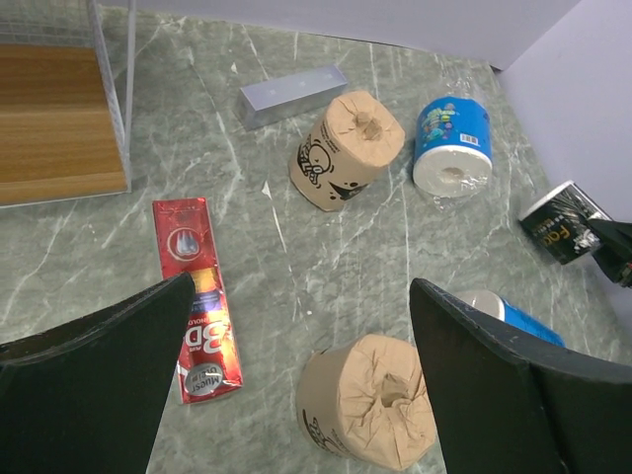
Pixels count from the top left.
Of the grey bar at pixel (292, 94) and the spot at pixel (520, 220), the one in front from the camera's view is the grey bar at pixel (292, 94).
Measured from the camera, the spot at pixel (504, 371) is 7.5 centimetres away.
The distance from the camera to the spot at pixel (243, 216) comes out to 46.3 centimetres.
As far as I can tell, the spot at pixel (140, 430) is 10.8 centimetres from the camera.
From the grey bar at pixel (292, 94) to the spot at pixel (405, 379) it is 37.7 centimetres.
